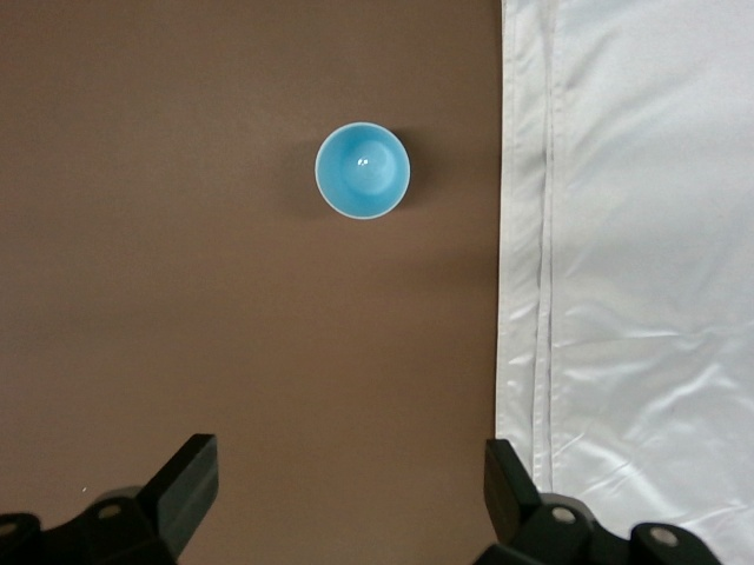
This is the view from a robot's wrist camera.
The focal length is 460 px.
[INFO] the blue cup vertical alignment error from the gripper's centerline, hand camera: 15.1 centimetres up
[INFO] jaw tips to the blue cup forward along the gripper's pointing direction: 29.0 centimetres
